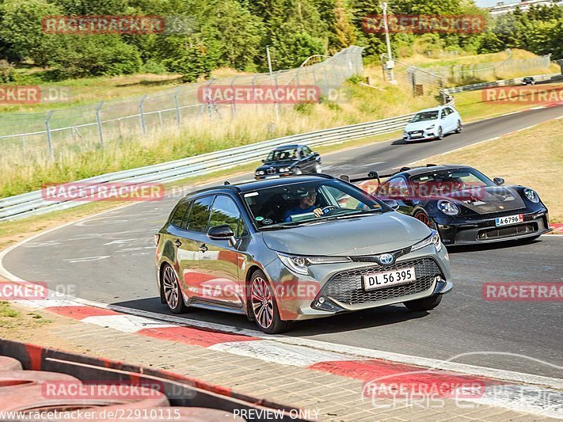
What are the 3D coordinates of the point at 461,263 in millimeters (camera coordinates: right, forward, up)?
(2525, 11976, -734)

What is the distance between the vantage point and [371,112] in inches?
2294

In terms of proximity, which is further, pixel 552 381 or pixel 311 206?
pixel 311 206

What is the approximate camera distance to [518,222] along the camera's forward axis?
42.2 feet

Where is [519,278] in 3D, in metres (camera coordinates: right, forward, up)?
(2.85, 10.20, -0.81)

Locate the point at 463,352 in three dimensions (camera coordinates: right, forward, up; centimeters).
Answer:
(148, 692, -115)

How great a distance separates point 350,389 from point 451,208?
7.74 meters

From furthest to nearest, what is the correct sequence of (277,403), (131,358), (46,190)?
(46,190), (131,358), (277,403)

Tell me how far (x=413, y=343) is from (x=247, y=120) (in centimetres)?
4081

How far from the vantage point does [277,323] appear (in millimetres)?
8266

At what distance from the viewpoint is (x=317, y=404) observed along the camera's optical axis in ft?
17.6

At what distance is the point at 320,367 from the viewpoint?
6592 mm

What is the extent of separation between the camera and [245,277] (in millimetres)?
8709

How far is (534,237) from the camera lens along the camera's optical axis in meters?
13.2

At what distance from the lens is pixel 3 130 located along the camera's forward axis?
5826 cm

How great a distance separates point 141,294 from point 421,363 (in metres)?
6.51

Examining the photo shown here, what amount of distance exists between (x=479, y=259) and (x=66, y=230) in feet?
52.8

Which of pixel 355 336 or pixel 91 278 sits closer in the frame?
pixel 355 336

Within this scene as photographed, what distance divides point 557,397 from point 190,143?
39172mm

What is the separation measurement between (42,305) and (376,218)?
541 centimetres

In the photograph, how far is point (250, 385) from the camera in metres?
6.05

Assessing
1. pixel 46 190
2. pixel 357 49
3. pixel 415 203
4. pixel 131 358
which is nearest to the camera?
pixel 131 358
